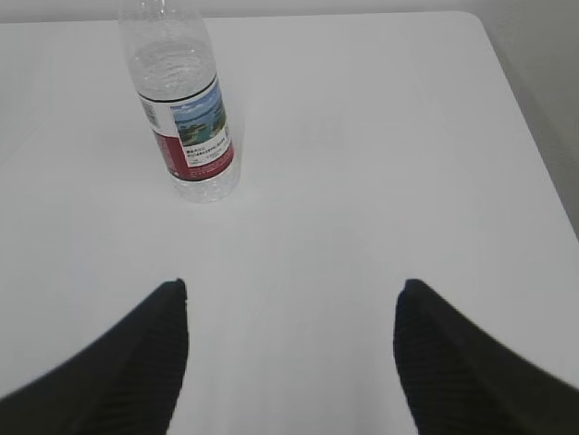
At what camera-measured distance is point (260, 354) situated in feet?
1.121

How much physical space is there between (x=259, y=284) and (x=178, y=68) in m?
0.178

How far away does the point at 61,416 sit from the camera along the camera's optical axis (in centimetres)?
6.5

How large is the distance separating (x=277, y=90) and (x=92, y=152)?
21.0 centimetres

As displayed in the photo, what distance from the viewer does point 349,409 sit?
1.040 feet

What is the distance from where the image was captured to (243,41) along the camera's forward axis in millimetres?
575

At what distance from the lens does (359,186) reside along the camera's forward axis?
0.431 metres

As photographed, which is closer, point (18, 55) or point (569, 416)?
point (569, 416)

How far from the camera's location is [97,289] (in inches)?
14.87

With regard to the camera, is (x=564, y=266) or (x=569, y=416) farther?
(x=564, y=266)

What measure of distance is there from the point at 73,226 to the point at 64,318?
9.1cm

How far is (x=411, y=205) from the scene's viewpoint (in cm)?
41.6

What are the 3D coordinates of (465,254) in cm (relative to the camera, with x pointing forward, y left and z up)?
(38.4, -14.8, -3.1)

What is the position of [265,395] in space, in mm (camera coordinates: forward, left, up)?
(325, 16, -125)

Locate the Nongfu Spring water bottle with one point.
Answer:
[185, 106]

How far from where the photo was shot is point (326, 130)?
0.476 meters

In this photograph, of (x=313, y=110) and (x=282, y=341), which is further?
(x=313, y=110)

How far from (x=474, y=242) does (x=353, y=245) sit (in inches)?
4.03
